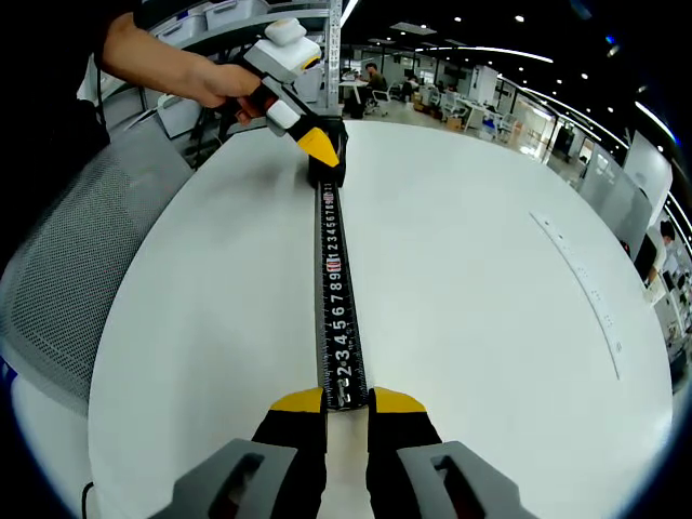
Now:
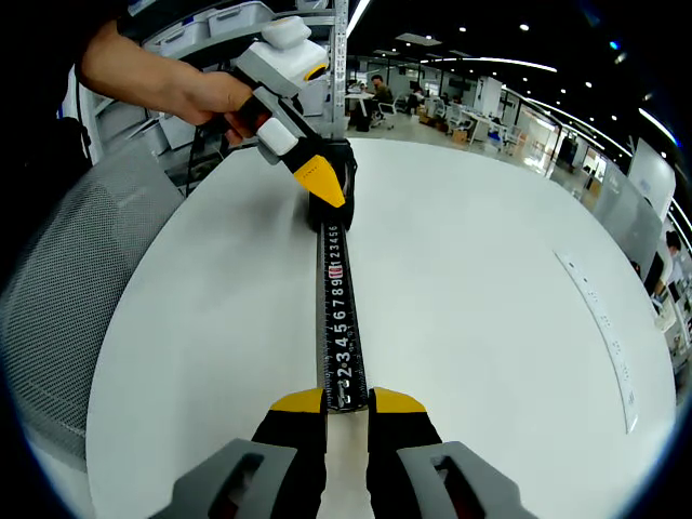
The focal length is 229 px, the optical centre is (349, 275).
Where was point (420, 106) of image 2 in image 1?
[414, 94]
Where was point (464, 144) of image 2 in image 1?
[458, 131]
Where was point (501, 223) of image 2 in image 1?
[475, 187]
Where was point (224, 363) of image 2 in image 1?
[233, 284]
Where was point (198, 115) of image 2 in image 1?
[214, 99]
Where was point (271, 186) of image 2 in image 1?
[270, 160]
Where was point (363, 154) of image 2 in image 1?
[354, 134]
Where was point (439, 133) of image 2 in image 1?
[433, 120]
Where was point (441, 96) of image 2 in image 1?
[436, 84]
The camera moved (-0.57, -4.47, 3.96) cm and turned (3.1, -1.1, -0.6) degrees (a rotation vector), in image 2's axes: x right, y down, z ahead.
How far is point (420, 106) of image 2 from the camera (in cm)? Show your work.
Same point in image 1: (414, 94)
Lens distortion: too large to triangulate
Estimated depth ≈ 408.0 cm
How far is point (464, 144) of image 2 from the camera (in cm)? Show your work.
Same point in image 1: (458, 131)
Lens distortion: too large to triangulate
Estimated depth ≈ 329.2 cm
